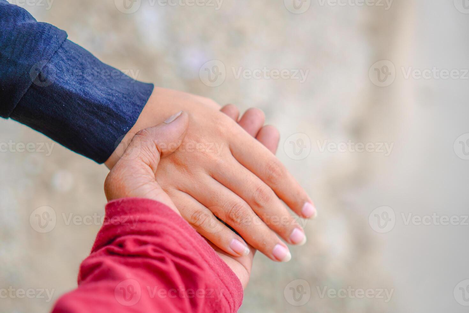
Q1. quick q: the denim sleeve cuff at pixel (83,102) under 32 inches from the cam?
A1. yes

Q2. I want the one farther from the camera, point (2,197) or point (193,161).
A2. point (2,197)

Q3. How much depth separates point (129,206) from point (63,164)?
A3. around 9.9 inches

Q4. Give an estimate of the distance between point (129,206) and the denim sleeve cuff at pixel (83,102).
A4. around 4.7 inches

